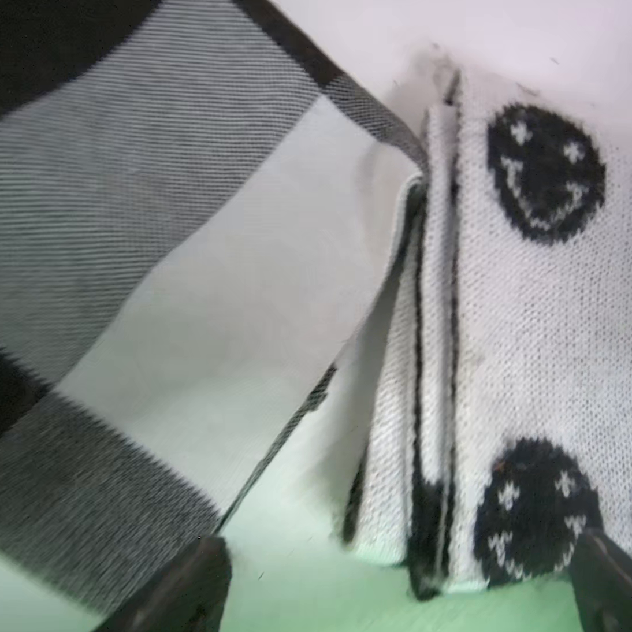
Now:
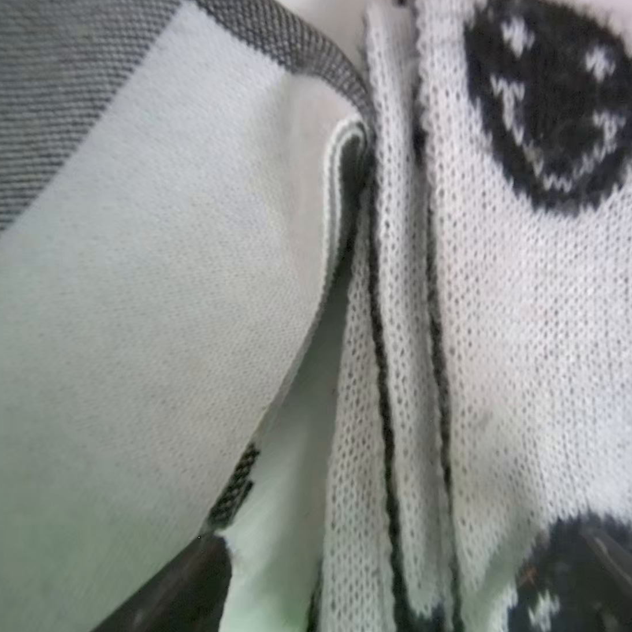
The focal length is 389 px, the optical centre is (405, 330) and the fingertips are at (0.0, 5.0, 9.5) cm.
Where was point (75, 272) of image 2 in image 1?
[244, 246]
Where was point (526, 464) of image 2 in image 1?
[504, 398]
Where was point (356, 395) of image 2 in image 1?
[400, 343]
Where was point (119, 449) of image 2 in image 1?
[264, 347]
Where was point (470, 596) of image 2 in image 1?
[461, 469]
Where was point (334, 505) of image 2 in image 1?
[380, 409]
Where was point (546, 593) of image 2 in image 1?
[511, 483]
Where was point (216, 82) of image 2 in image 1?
[333, 143]
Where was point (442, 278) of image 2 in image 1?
[461, 271]
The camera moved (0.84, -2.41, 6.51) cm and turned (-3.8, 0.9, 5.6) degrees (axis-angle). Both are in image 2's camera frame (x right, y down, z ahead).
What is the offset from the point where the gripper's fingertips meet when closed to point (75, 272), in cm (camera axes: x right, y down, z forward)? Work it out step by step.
Same point in image 1: (244, 246)
Lens distortion: small
With the camera's turn undone = (244, 246) rotated by (3.8, -0.9, -5.6) degrees = (225, 235)
Shift in x = 225 - 75 = 150 px
Pixels from centre = 225 - 405 = -180 px
Depth = (focal length * move right - pixels from centre * move ahead) / shift = (389 * 0.84 - (-180) * 6.51) / 150 = (326.76 - (-1171.8)) / 150 = 1498.56 / 150 = 10.0 cm
Right of the camera = (x - centre x) * depth / focal length = (75 - 405) * 10.0 / 389 = -8.5 cm
Down from the camera = (y - centre y) * depth / focal length = (272 - 330) * 10.0 / 389 = -1.5 cm
From the fingertips = (right, down, depth) - fingertips = (-8.5, -1.5, 10.0) - (0.0, 5.0, 9.5) = (-8.5, -6.5, 0.5) cm
If I closed now, would that point be between the fingertips? no
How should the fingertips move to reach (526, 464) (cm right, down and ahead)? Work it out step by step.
Same point in image 1: (504, 398)
Lens distortion: small
With the camera's turn undone = (504, 398) rotated by (3.8, -0.9, -5.6) degrees = (502, 362)
Shift in y = 362 - 464 = -102 px
Pixels from centre = 362 - 330 = 32 px
Depth = (focal length * move down - pixels from centre * move ahead) / shift = (389 * (-2.41) - 32 * 6.51) / (-102) = (-937.49 - 208.32) / (-102) = -1145.81 / (-102) = 11.2 cm
Right of the camera ≈ 3.5 cm
Down from the camera ≈ 3.6 cm
From the fingertips = (right, down, depth) - fingertips = (3.5, 3.6, 11.2) - (0.0, 5.0, 9.5) = (3.5, -1.4, 1.7) cm
If I closed now, would that point be between the fingertips? no
